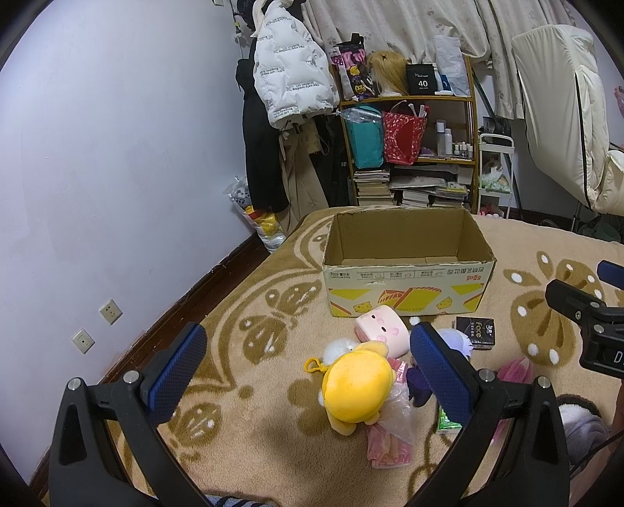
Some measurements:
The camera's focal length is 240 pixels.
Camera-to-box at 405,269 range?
approximately 0.286 metres
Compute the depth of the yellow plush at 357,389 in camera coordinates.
approximately 0.218 metres
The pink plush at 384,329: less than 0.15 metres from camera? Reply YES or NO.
NO
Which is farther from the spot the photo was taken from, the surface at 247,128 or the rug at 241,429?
the surface at 247,128
